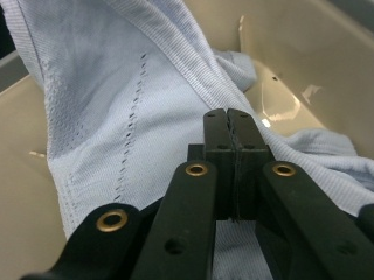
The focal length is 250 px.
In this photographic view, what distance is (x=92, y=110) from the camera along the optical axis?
12.9 centimetres

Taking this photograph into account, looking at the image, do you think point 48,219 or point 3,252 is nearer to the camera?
point 3,252

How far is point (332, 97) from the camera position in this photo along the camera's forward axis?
13.5 centimetres

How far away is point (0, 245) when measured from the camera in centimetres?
12.5

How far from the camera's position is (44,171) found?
17.6cm

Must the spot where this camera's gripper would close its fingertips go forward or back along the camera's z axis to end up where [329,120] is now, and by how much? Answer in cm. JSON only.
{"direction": "forward", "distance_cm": 4.0}

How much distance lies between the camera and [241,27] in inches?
6.40

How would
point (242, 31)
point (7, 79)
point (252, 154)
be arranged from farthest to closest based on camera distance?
point (242, 31)
point (7, 79)
point (252, 154)

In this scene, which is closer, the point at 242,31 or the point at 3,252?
the point at 3,252

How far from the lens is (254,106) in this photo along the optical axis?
0.176m

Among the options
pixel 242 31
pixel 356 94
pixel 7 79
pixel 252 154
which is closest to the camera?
pixel 252 154

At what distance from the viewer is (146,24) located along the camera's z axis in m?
0.113

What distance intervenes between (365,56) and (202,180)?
0.088 metres

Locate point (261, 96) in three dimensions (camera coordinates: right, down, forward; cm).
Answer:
(5.3, -3.1, 17.7)

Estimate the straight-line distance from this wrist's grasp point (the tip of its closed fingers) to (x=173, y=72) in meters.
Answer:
0.045

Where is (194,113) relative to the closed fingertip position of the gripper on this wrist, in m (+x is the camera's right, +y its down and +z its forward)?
(-0.015, -0.014, 0.010)

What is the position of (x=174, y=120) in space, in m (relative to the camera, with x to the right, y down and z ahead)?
(-0.005, -0.009, 0.120)

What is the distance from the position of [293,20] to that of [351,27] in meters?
0.036

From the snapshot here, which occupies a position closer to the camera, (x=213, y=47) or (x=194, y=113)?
(x=194, y=113)

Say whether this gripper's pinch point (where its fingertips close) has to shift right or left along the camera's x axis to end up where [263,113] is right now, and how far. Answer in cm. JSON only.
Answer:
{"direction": "right", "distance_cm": 3.4}

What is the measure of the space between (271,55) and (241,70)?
27mm

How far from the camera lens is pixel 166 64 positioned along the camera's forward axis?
0.123m

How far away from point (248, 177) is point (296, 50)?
0.098 m

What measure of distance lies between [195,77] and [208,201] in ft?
0.237

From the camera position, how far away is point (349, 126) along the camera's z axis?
0.131 metres

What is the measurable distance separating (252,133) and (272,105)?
0.301 feet

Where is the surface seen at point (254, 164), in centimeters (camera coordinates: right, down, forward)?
(2.2, 0.8, 8.2)
